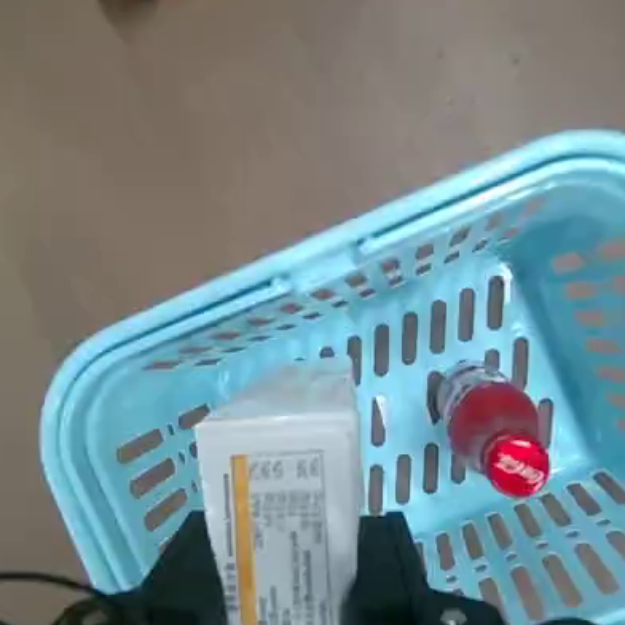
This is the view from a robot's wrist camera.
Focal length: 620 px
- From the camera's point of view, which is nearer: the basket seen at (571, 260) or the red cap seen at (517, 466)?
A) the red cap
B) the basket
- A) the red cap
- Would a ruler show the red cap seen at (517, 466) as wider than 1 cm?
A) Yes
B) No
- A) Yes
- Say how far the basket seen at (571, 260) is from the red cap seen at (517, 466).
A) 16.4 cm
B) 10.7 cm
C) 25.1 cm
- A) 16.4 cm
